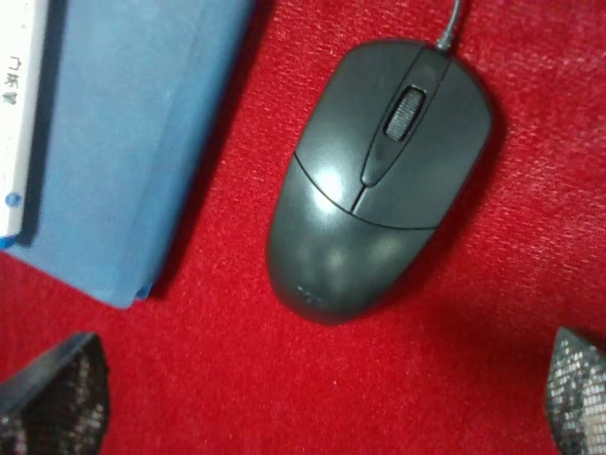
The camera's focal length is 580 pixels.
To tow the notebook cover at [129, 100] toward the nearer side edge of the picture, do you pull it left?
Yes
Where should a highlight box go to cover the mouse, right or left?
Right
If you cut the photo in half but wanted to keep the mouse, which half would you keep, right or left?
Right
